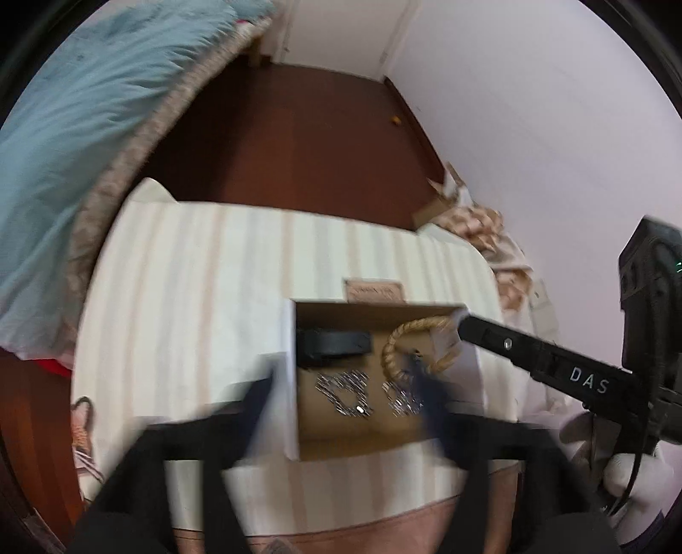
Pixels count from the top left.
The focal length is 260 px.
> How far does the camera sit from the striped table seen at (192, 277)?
About 246 mm.
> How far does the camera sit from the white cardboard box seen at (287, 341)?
About 182 mm.
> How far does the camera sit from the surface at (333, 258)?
About 305 mm.
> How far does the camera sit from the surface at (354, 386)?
About 251 mm.
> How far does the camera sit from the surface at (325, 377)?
About 246 mm.
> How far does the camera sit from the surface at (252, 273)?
About 269 mm.
